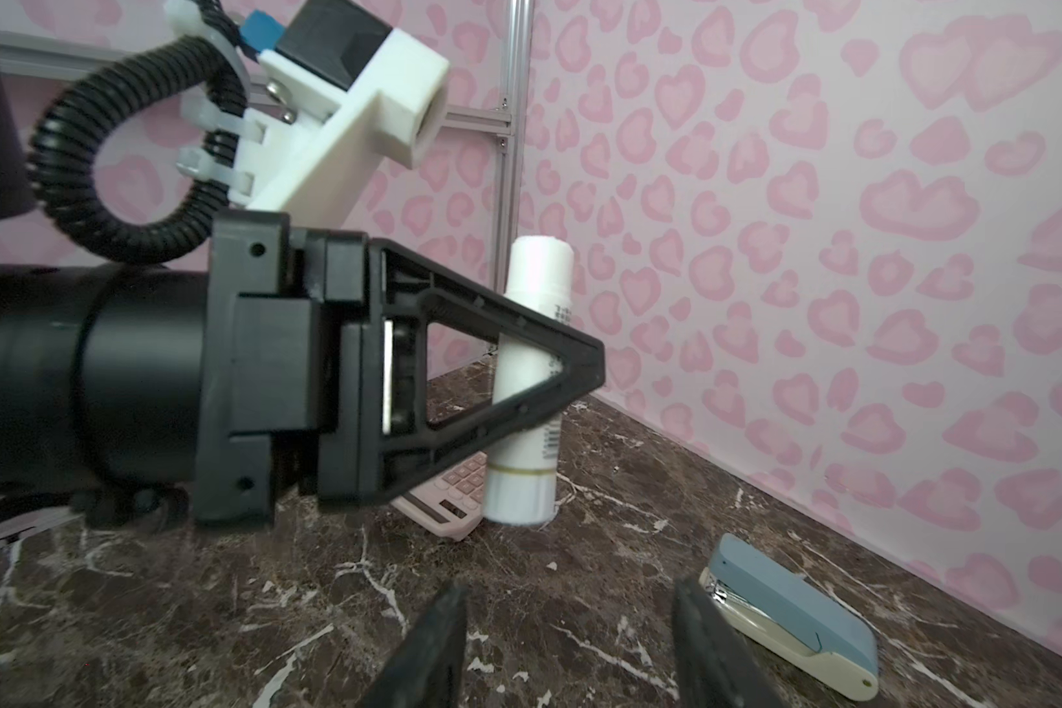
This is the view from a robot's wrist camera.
Panning which way, left or right, would be sensible if you want the blue-grey stapler at (x=775, y=609) centred in the shot?
Answer:
right
If the pink calculator at (x=444, y=504) tows the blue-grey stapler at (x=775, y=609) behind it, which way is the pair heading in the image, left or right?
Answer:
left
In a depth image where larger numbers mean farther from the camera, which would have the larger value, the white glue stick at (x=521, y=474) or the blue-grey stapler at (x=775, y=609)?
Answer:
the blue-grey stapler
Sorting the blue-grey stapler at (x=775, y=609) and the white glue stick at (x=521, y=474) by pixel row counted from the top, largest first, which ends up first in the list: the white glue stick at (x=521, y=474) or the blue-grey stapler at (x=775, y=609)?
Answer:
the blue-grey stapler
Were the photo printed and hung upside down on a wall, which of the blue-grey stapler at (x=775, y=609) or the white glue stick at (x=521, y=474) would be seen nearer the floor?
Answer:
the white glue stick
